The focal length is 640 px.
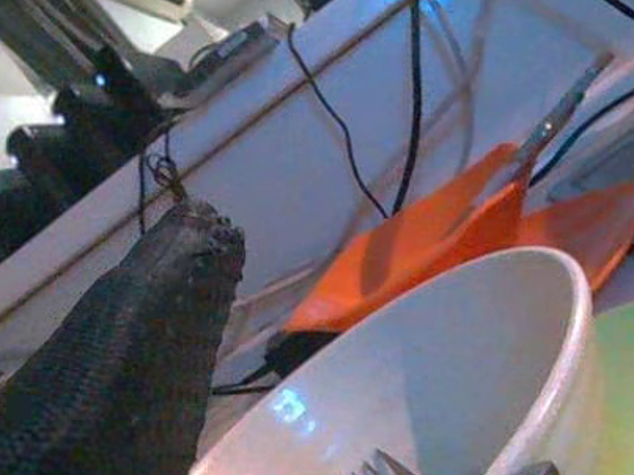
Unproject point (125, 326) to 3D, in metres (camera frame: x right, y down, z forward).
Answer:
(-0.021, 0.009, 0.072)

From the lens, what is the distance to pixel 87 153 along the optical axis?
65.9 centimetres

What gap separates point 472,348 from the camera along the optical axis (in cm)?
20.7

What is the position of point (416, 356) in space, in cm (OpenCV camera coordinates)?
(3.6, 4.3, 23.0)

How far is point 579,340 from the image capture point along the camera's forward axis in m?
0.122

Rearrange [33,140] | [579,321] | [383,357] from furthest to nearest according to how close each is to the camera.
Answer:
1. [33,140]
2. [383,357]
3. [579,321]

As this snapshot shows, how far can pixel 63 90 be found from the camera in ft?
2.118

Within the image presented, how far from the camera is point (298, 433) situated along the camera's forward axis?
250mm

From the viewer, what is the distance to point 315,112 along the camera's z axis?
0.552 meters

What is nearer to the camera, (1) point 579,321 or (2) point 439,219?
(1) point 579,321

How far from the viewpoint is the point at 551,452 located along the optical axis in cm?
11.0

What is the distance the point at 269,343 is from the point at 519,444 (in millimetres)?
479

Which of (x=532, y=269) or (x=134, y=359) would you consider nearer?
(x=134, y=359)

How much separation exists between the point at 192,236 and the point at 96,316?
19mm

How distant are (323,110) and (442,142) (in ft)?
0.356

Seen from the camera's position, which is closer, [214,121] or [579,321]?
[579,321]

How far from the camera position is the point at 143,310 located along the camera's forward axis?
0.075m

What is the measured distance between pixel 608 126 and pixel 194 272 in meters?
0.518

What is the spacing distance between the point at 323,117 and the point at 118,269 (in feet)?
1.583

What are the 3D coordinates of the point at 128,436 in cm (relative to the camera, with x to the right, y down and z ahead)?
(-1.9, 2.1, 7.0)

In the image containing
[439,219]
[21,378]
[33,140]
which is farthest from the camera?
[33,140]

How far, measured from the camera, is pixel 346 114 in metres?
0.549
